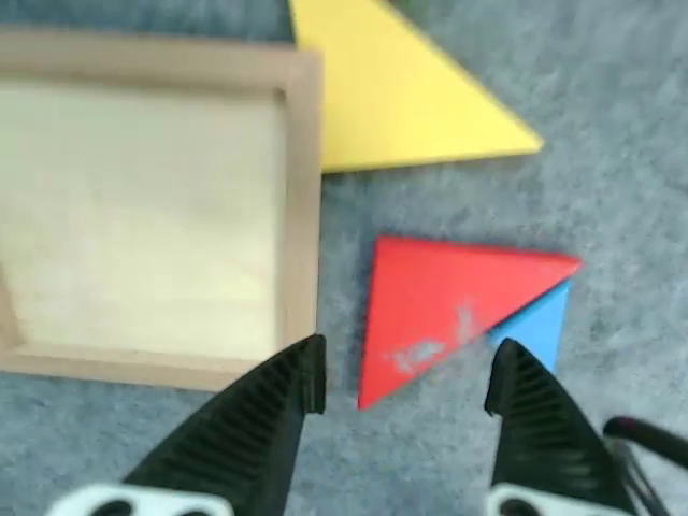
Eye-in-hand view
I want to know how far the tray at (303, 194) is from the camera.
About 6.0 inches.
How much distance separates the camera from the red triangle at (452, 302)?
About 6.3 inches.
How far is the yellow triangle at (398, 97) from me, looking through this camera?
About 5.5 inches.
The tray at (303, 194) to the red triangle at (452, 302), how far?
About 2.4 inches.
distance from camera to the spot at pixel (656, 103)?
About 5.7 inches.
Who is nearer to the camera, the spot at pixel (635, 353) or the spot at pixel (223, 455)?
The spot at pixel (223, 455).
